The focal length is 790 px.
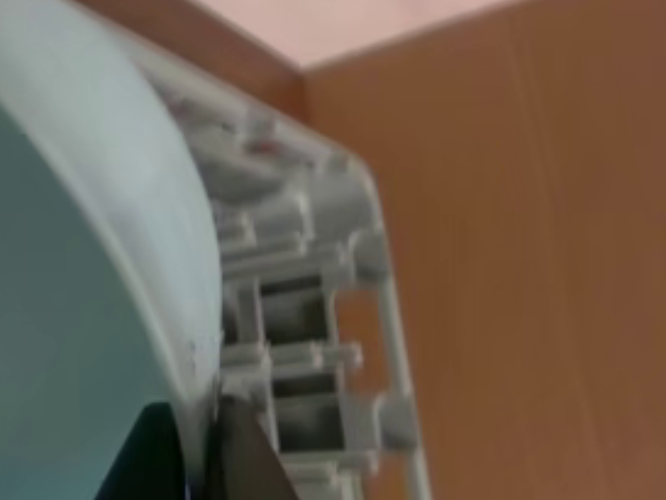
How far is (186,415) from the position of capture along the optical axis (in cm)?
8.4

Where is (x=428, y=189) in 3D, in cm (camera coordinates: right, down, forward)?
(7.2, -4.9, 64.9)

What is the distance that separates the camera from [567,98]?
2.023 ft

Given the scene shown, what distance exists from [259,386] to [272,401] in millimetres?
13

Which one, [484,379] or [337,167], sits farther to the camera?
[484,379]

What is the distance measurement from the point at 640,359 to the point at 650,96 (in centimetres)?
18.1

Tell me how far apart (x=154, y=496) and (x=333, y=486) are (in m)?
0.41

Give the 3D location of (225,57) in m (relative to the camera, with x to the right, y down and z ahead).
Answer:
(-0.079, -0.142, 0.572)

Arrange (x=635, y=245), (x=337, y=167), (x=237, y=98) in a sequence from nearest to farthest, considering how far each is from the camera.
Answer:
(x=237, y=98) → (x=337, y=167) → (x=635, y=245)

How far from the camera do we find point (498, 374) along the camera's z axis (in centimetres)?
61.9

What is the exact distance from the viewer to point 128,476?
77mm

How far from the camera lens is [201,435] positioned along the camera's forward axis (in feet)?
0.27

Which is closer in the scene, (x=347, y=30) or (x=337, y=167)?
(x=337, y=167)

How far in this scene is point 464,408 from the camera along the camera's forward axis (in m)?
0.63

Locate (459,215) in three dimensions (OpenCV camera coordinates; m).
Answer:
(0.094, -0.027, 0.638)

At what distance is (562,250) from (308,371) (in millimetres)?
229

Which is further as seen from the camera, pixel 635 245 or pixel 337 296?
pixel 635 245

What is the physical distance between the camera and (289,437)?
487 mm

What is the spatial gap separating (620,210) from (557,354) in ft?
0.36

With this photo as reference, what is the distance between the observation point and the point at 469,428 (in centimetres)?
62.3

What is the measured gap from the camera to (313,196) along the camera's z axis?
489 mm

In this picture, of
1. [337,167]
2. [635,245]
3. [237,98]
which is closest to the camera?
[237,98]

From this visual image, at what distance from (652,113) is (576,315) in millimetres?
150
